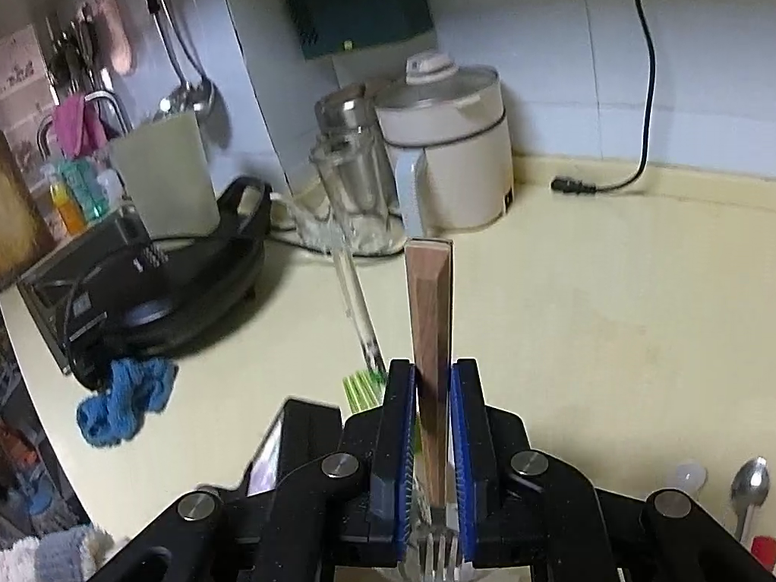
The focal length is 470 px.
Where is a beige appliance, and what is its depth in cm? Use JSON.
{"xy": [443, 122], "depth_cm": 53.0}
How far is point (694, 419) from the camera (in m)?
0.309
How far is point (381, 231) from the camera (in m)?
0.651
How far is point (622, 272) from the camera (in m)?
0.485
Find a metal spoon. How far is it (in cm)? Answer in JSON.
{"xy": [752, 482], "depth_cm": 23.3}
